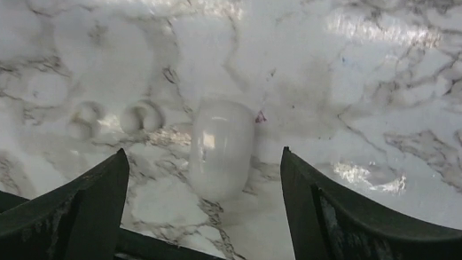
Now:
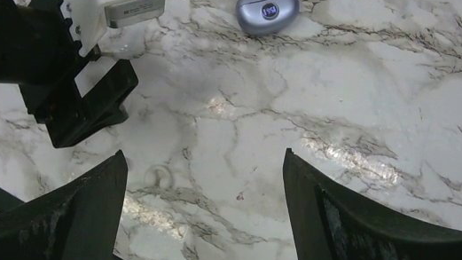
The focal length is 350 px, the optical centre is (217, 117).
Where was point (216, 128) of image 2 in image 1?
[203, 27]
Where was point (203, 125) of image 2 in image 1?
[183, 28]
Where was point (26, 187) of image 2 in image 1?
out of view
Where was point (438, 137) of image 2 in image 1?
out of view
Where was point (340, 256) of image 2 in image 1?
on the gripper
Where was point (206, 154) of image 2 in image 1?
[197, 70]
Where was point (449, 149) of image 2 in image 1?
out of view
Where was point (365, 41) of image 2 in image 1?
out of view
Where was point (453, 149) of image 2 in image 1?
out of view
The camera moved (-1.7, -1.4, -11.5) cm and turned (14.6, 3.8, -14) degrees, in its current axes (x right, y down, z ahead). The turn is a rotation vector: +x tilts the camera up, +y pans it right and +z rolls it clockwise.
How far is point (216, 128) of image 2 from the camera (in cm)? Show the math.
Match in image 1: (203, 27)
Lens distortion: small
Corrected for the turn = (203, 27) rotated by (-14.6, -3.8, 14) degrees = (191, 114)
Parallax in x = 191 - 216 = -25 px
Pixels from centre = 191 - 217 = -26 px
Depth = (focal length · move right - pixels from centre · move ahead) / parallax = (350 · (-1.7) - (-26) · (-11.5)) / (-25) = (-595 - 299) / (-25) = -894 / (-25) = 35.8 cm
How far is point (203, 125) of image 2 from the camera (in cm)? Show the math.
Match in image 1: (183, 28)
Lens distortion: small
Corrected for the turn = (183, 28) rotated by (-14.6, -3.8, 14) degrees = (172, 110)
Parallax in x = 172 - 203 = -31 px
Pixels from centre = 172 - 217 = -45 px
Depth = (focal length · move right - pixels from centre · move ahead) / parallax = (350 · (-1.7) - (-45) · (-11.5)) / (-31) = (-595 - 517.5) / (-31) = -1112.5 / (-31) = 35.9 cm
